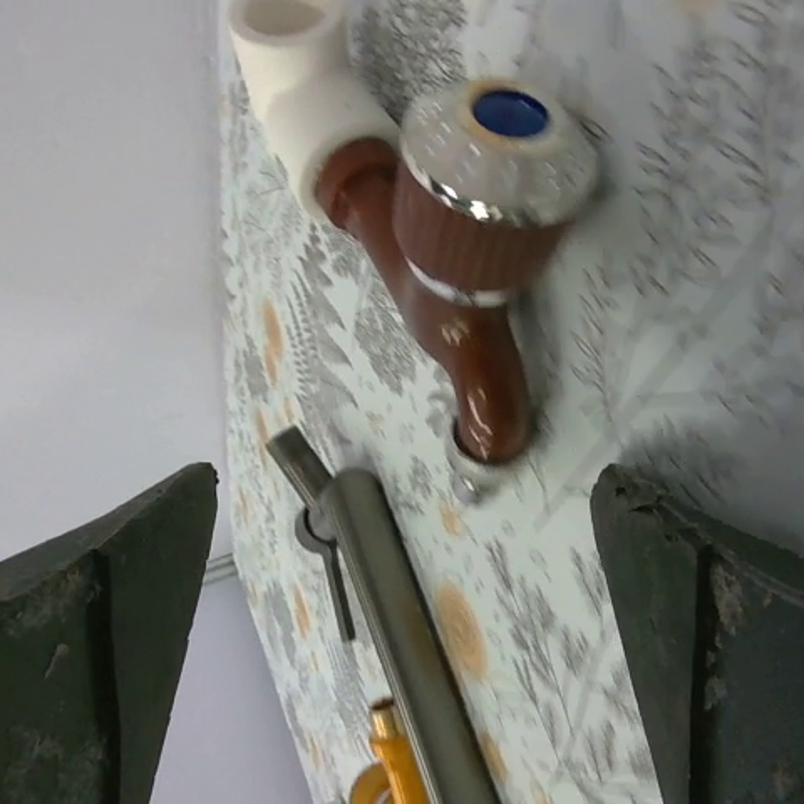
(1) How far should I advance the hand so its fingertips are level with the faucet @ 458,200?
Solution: ~2.2 cm
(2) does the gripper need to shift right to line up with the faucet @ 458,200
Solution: yes
